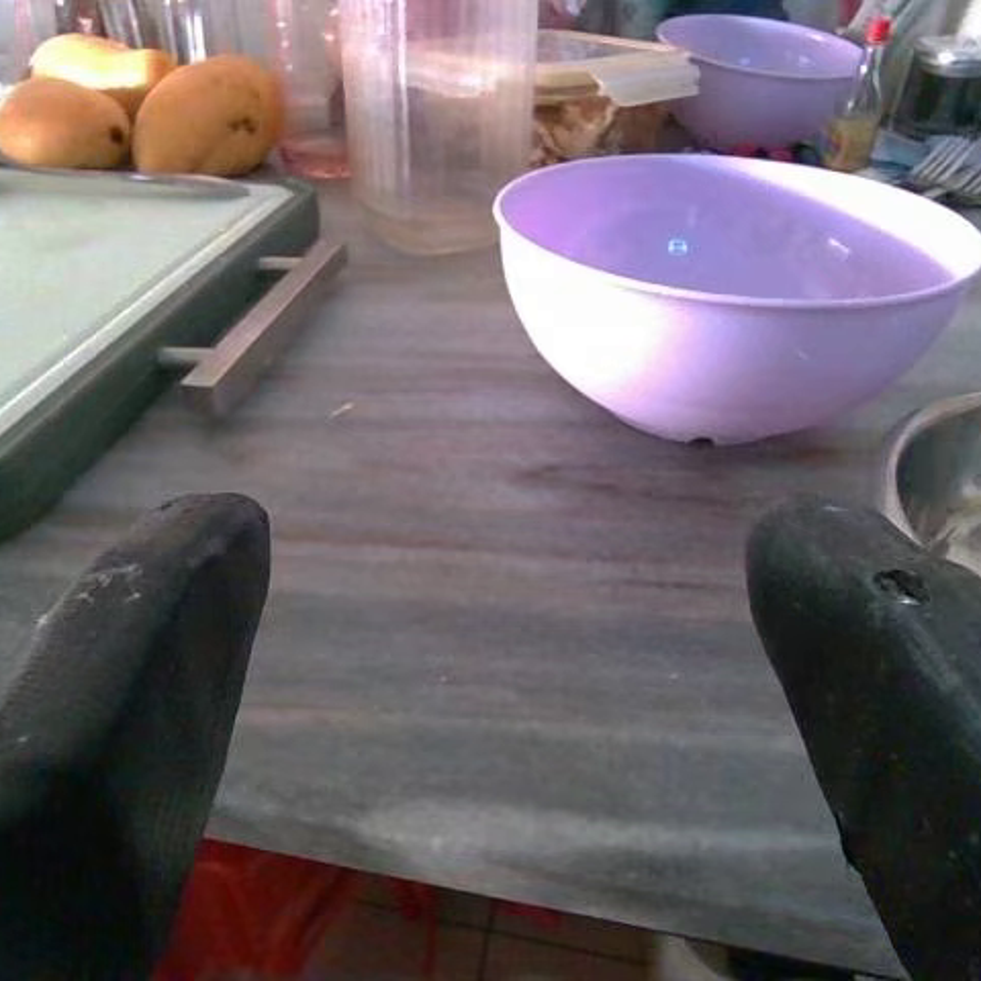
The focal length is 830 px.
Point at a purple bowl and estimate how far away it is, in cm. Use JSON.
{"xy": [697, 266], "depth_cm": 29.3}
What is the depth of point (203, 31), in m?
0.578
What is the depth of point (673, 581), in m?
0.202
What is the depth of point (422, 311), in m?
0.333
